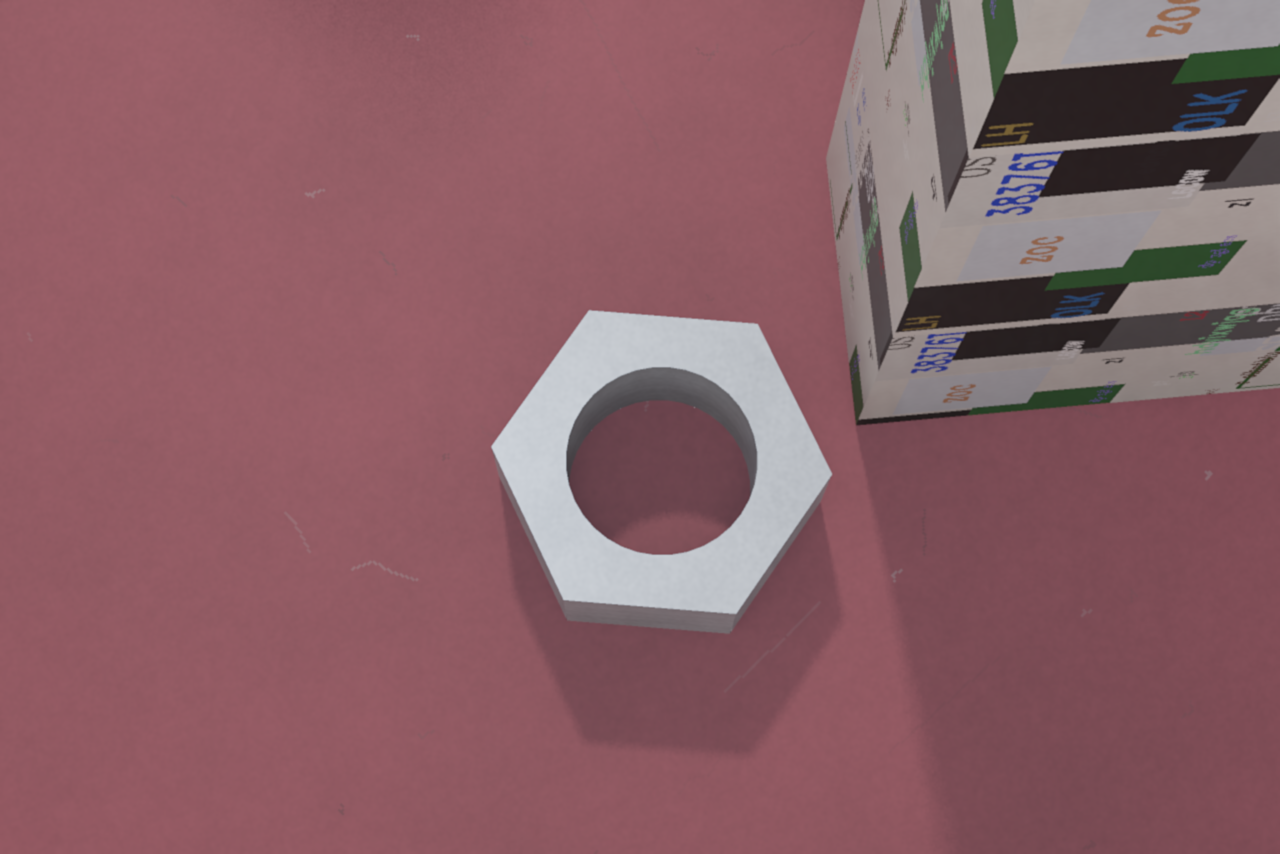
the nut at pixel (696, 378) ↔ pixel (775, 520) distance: 1 inch
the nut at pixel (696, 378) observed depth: 14 inches
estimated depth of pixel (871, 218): 13 inches
